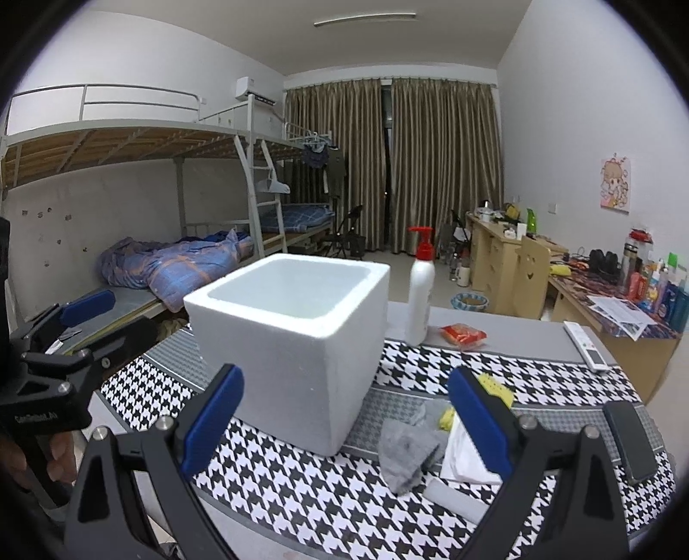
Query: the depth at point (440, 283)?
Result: ~276 cm.
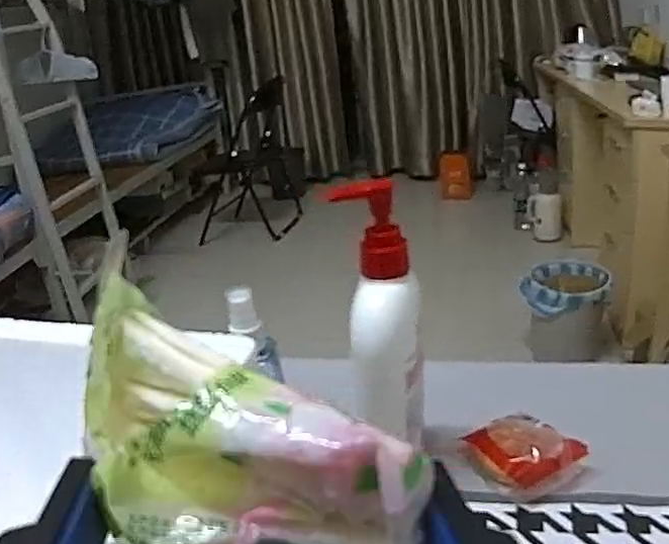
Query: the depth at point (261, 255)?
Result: ~286 cm.
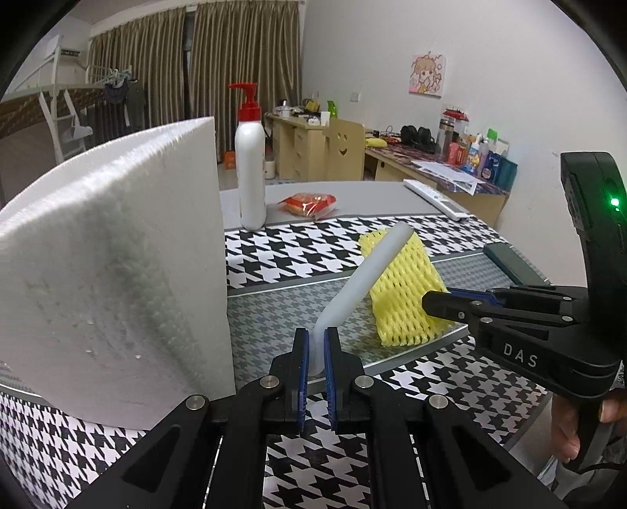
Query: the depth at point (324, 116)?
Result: ~153 cm.
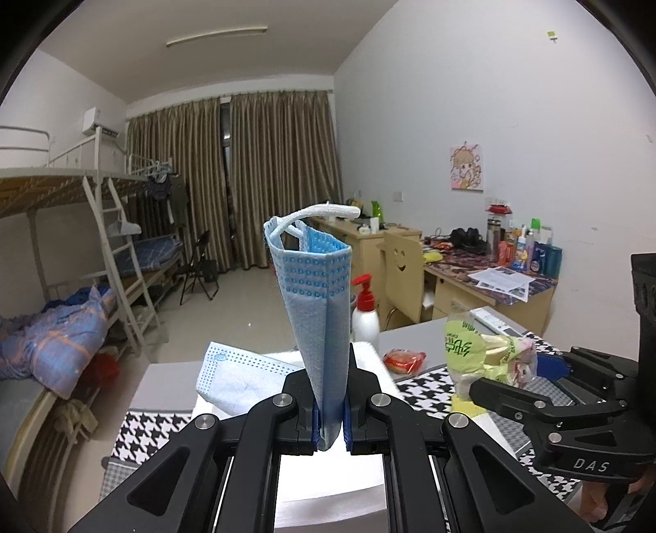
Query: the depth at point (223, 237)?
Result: ~346 cm.
